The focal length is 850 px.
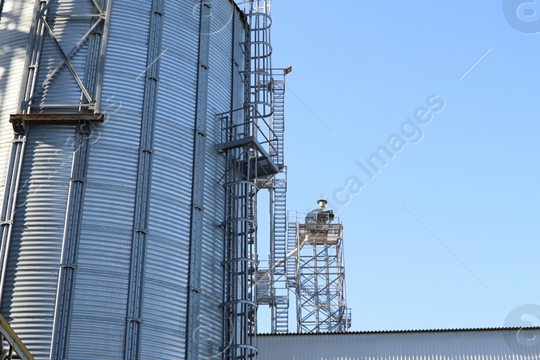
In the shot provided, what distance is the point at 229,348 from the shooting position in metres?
20.1

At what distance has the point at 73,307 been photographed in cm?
1810

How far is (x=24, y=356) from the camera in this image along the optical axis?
49.9 feet

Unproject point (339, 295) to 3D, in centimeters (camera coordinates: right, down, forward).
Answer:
(341, 561, 4121)

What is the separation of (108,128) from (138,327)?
4633mm

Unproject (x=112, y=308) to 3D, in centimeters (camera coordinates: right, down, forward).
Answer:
(-322, 268, 1828)

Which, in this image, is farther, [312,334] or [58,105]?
[312,334]

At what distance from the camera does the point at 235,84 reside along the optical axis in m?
23.1

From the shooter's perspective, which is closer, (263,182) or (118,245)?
(118,245)

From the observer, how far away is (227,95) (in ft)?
74.4

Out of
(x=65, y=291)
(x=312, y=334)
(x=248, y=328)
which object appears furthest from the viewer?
(x=312, y=334)

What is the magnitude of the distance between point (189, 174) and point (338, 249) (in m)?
22.5

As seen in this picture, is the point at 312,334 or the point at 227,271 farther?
the point at 312,334

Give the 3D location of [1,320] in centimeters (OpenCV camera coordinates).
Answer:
(-428, 227, 1436)

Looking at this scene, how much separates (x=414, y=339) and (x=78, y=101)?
546 inches

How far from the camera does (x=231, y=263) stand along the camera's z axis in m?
21.0

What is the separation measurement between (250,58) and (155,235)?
7.26 metres

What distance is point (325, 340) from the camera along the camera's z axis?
2796 centimetres

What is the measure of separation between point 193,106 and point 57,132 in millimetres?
3302

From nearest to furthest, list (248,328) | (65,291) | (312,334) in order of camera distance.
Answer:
(65,291) → (248,328) → (312,334)

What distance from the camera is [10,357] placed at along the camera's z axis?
593 inches

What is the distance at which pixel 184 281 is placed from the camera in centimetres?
1950

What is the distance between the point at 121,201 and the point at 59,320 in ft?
9.58
